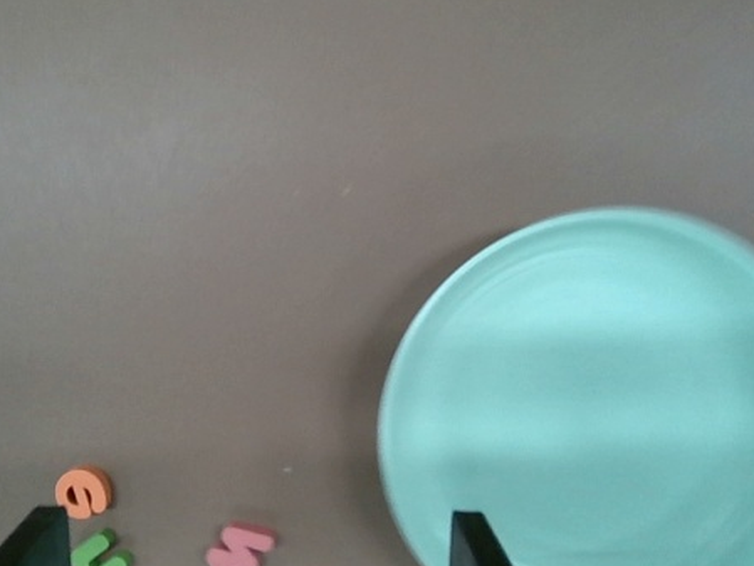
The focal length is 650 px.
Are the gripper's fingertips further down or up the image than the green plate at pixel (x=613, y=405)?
The gripper's fingertips are further down in the image.

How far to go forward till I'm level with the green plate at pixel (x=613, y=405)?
The remaining forward travel before the fingers are even with the green plate at pixel (x=613, y=405) is 13.6 cm.

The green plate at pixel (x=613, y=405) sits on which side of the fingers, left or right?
From the hand's current position, the green plate at pixel (x=613, y=405) is to the right.

